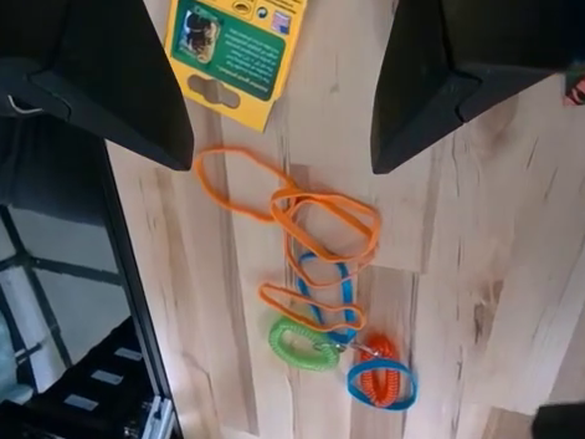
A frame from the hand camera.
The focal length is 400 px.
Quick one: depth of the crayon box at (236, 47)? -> 8.4 inches
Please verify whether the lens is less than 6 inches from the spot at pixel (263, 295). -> no
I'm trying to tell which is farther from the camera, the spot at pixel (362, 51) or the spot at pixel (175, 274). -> the spot at pixel (175, 274)
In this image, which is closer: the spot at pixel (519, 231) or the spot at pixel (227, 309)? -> the spot at pixel (519, 231)
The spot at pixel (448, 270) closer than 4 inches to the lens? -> no
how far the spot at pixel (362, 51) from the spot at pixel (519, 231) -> 5.1 inches
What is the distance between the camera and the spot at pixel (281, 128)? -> 9.3 inches
